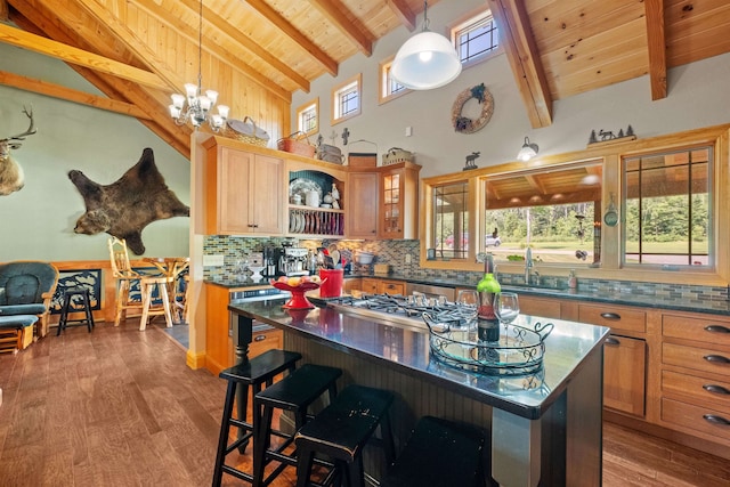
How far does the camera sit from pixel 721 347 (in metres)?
2.06

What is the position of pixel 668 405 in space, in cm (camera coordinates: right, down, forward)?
(204, 108, 222)

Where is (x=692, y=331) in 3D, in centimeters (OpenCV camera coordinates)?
(212, 57, 214)

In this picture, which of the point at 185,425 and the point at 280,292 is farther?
the point at 280,292

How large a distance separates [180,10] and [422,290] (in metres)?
4.85

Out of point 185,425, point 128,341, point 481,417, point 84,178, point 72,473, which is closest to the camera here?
point 481,417

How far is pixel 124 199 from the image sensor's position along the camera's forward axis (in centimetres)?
614

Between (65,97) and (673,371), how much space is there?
8.40 metres

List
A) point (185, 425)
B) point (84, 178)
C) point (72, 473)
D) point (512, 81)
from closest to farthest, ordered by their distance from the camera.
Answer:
point (72, 473)
point (185, 425)
point (512, 81)
point (84, 178)

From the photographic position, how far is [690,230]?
264 cm

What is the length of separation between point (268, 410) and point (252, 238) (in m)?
2.69

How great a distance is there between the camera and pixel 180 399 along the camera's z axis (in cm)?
279

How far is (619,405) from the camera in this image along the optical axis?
2.40 metres

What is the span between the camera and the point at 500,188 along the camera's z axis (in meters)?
3.70

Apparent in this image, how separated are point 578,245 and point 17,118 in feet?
26.4

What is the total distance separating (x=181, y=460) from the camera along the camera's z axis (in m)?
2.01

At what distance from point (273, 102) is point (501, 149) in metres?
4.20

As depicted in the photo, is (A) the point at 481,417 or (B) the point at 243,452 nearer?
(A) the point at 481,417

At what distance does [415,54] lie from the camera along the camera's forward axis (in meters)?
1.83

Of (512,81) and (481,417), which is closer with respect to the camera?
(481,417)

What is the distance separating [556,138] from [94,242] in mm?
7128

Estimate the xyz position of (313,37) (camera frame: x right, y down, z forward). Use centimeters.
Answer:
(-76, -301, 484)

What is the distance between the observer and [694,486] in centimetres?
183
